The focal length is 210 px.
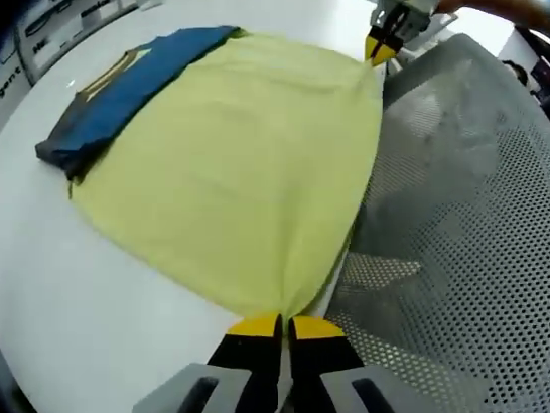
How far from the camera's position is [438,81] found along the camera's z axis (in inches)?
7.23

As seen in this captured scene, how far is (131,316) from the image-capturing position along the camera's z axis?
0.346 feet

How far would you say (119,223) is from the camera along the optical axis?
5.13 inches

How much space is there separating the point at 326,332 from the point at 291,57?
304 millimetres

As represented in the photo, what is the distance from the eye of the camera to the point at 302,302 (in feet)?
0.39

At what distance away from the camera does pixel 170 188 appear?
5.71 inches

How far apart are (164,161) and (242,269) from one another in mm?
106

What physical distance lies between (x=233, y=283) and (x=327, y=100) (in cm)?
19.6

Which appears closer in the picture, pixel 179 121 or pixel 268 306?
pixel 268 306

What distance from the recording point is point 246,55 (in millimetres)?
233

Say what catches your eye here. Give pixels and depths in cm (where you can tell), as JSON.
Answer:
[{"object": "yellow garment", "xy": [241, 169], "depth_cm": 15.6}, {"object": "white bench", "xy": [75, 310]}, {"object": "blue garment", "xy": [125, 89]}]

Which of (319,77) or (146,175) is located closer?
(146,175)

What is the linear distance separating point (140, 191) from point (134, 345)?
0.11 metres

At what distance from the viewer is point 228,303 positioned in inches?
4.62

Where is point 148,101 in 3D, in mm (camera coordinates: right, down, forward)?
(-141, -117, 186)

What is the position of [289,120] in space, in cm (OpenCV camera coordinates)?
(1.2, -7.8, 18.3)

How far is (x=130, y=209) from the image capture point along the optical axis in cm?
13.6
